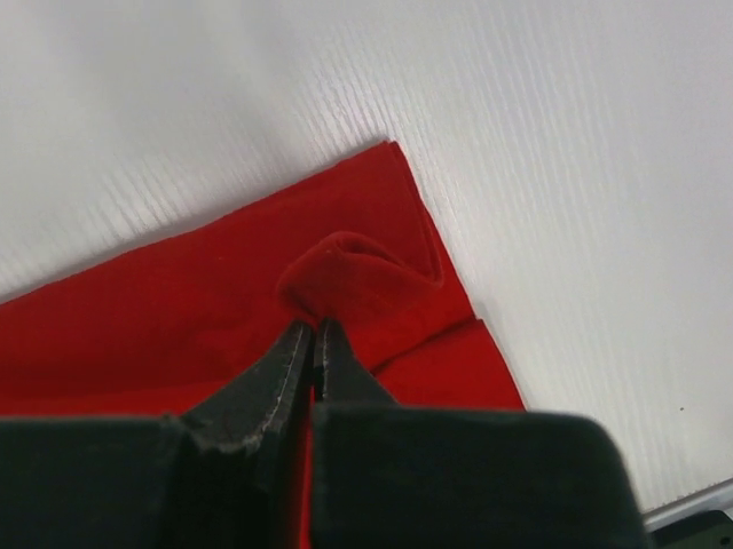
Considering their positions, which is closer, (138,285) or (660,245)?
(138,285)

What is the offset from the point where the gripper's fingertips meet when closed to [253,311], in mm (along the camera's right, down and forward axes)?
(-33, -1, 68)

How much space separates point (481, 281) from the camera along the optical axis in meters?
0.233

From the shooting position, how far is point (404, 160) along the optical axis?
0.672ft

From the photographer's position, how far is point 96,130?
18.3cm

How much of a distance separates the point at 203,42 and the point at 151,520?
7.30 inches

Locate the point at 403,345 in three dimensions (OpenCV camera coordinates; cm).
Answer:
(1.7, 3.3, 23.1)

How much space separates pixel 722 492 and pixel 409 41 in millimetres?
314

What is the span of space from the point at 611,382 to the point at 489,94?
163 millimetres

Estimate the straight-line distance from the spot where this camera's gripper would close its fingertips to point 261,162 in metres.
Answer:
0.084

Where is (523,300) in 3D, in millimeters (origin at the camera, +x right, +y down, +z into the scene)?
(74, 12, 240)

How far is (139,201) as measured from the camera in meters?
0.195

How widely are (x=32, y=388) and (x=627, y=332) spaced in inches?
11.16

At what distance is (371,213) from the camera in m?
0.207

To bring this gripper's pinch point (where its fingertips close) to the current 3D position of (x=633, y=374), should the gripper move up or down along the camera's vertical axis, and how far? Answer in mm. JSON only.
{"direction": "down", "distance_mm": 35}

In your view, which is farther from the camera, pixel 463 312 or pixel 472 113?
pixel 463 312

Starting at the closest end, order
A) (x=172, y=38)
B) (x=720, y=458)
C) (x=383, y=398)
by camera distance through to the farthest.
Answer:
(x=383, y=398), (x=172, y=38), (x=720, y=458)

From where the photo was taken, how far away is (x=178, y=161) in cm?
19.2

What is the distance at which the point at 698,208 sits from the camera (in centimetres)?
23.8

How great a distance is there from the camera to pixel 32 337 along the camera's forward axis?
0.201m

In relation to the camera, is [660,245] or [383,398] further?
[660,245]

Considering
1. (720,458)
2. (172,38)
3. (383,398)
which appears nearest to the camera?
(383,398)

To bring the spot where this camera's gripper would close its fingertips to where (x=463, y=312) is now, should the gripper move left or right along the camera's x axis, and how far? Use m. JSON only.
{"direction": "right", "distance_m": 0.062}

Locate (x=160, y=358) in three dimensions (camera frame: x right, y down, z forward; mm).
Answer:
(-94, 38, 217)

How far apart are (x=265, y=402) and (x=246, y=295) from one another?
0.135 meters

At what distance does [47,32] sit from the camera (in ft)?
0.556

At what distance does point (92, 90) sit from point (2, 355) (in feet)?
0.394
